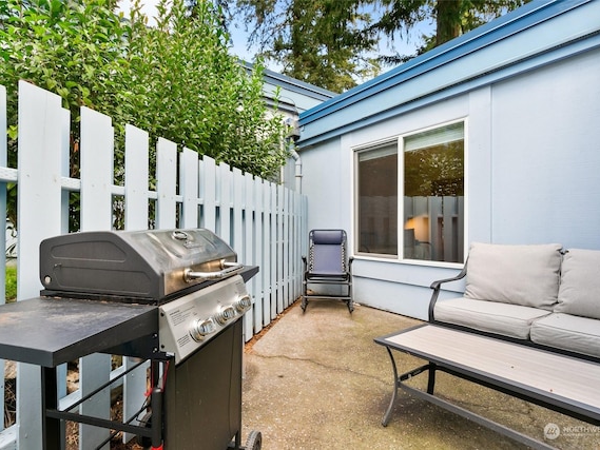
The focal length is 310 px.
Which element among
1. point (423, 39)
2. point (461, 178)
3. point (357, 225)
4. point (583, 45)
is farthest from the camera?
point (423, 39)

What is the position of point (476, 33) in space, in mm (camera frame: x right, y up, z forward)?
(1894, 2075, 3500)

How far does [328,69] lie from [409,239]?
6.35 meters

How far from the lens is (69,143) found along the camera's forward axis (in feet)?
4.42

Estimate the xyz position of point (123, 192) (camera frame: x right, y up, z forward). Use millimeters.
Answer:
(-919, 170, 1593)

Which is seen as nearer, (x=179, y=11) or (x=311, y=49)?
(x=179, y=11)

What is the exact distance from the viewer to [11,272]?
1582 mm

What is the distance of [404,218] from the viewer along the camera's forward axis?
4.28m

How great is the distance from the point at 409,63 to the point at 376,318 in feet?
10.7

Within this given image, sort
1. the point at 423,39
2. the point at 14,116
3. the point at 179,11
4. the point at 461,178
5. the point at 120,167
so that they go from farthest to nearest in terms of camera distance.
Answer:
the point at 423,39 → the point at 461,178 → the point at 179,11 → the point at 120,167 → the point at 14,116

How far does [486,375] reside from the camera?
1.61 meters

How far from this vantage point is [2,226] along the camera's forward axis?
111 centimetres

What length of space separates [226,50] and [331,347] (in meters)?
3.15

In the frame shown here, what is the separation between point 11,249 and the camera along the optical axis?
4.53ft

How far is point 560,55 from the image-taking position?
9.81 feet

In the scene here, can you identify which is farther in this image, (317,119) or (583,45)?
(317,119)

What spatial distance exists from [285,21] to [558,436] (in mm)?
8227

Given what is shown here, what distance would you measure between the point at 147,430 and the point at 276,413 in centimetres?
131

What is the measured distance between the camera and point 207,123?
2579mm

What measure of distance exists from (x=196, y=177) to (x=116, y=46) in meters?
0.91

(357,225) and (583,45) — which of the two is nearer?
(583,45)

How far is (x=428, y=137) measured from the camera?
4.06 meters

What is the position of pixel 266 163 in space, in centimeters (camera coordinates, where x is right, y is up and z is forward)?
(-43, 77, 395)
